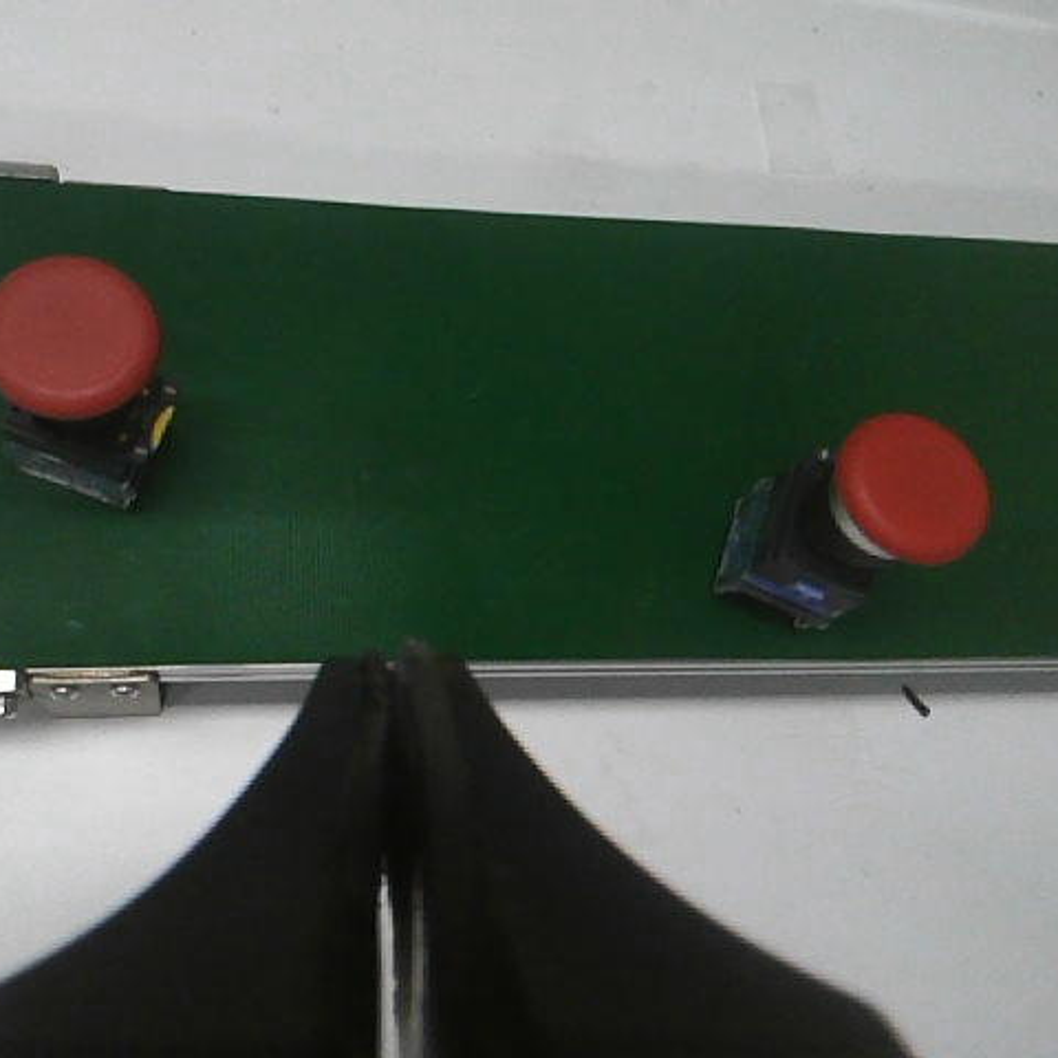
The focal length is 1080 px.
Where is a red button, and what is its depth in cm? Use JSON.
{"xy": [67, 329], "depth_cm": 24.5}
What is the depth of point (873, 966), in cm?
36.3
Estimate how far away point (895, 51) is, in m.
0.50
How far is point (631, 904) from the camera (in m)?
0.07
